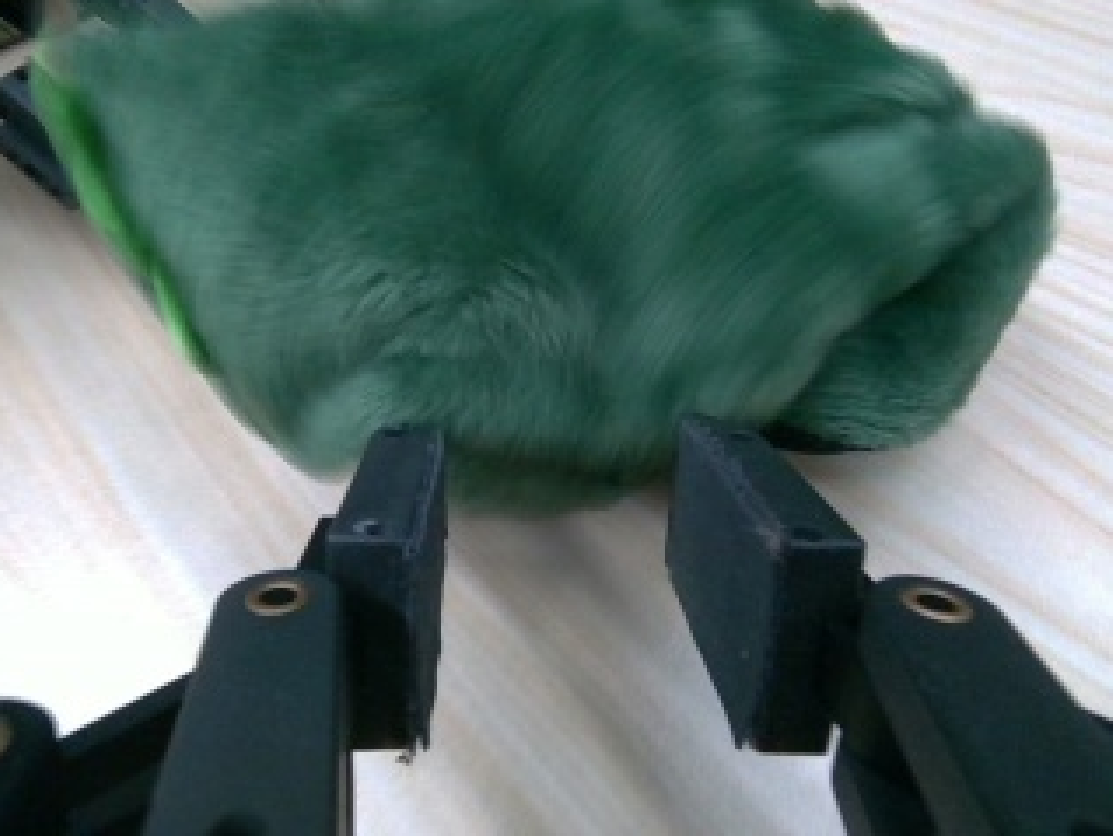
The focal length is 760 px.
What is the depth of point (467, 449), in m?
0.109
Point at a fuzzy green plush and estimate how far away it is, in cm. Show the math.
Position in the image: (533, 225)
Opposite edges: (120, 251), (1044, 251)
Size in the image = 1044 − 120 = 924 px
Real size ≈ 15.7 cm
Distance = focal length × real size / size in the image = 760 × 15.7 / 924 = 12.9 cm
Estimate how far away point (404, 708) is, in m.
0.075
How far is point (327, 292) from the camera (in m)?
0.126
